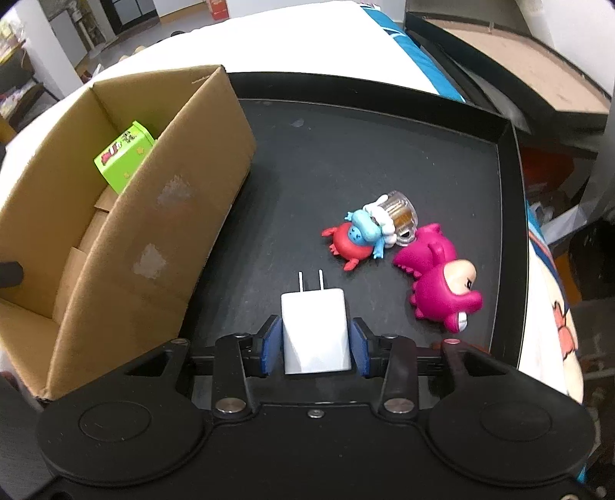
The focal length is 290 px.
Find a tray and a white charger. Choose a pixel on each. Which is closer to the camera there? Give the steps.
Tray: at (336, 141), depth: about 23.2 cm
White charger: at (314, 323), depth: about 14.0 cm
Depths: 14.0 < 23.2
Closer: white charger
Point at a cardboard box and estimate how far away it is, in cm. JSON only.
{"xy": [127, 302], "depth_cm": 11.5}
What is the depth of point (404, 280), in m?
0.18
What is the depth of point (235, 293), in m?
0.19
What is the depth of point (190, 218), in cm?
15.1
